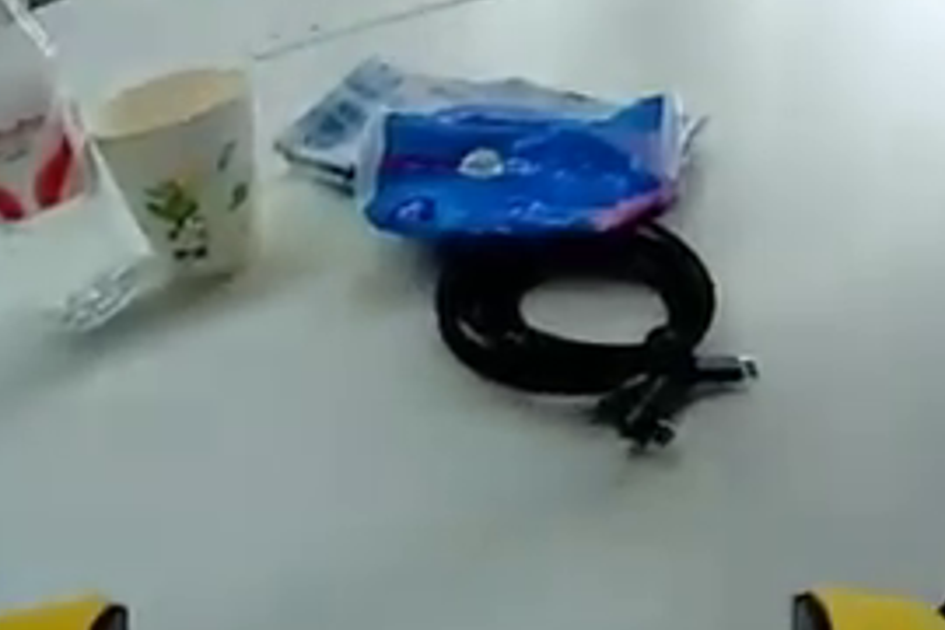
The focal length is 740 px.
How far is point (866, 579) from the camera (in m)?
0.18
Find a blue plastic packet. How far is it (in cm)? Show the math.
Location: (460, 173)
Opposite edges: (357, 179), (679, 161)
Span in pixels = √((679 − 357)² + (179 − 161)²) = 323 px
True span ≈ 13.7 cm
Distance = focal length × true span / span in pixels = 740 × 13.7 / 323 = 31.4 cm
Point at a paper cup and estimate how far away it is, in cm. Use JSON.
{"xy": [173, 138], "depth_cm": 27.6}
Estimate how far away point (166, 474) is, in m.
0.24
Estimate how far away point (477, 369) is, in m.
0.26
